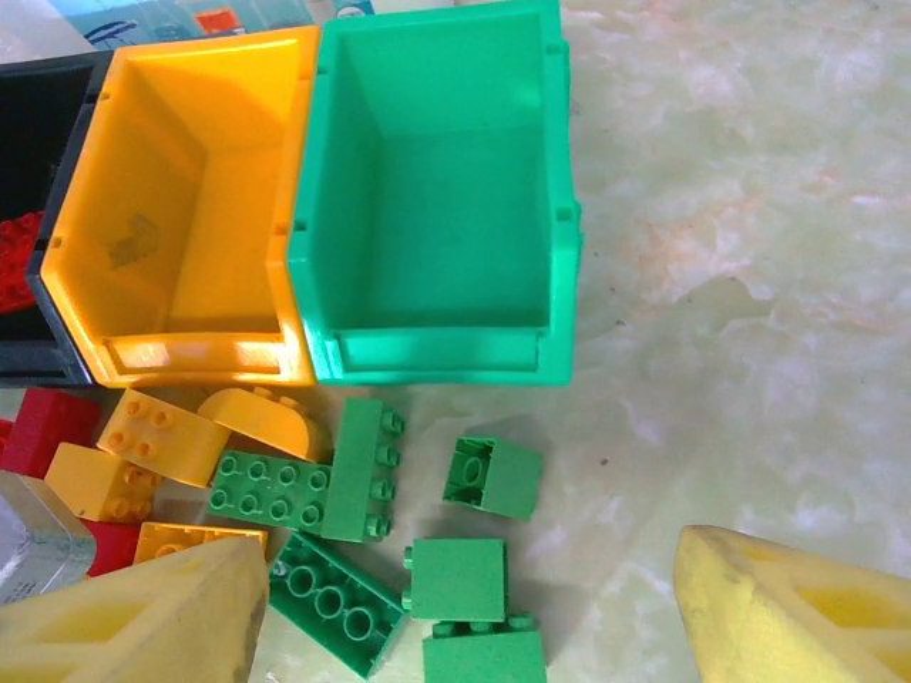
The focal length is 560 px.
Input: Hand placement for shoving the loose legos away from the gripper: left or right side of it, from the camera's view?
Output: Right.
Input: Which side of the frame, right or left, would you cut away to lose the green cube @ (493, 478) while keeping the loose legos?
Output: Right.
